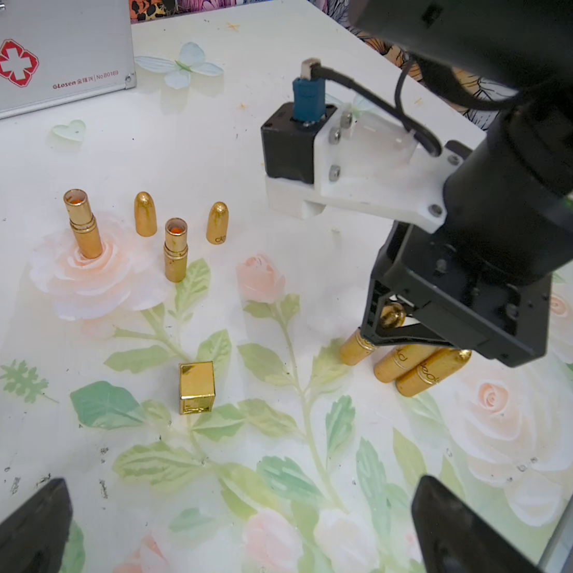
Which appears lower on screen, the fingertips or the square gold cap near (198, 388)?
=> The fingertips
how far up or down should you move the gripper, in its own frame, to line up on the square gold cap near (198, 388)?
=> Down: 0.065 metres
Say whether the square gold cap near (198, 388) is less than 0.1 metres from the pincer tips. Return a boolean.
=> False
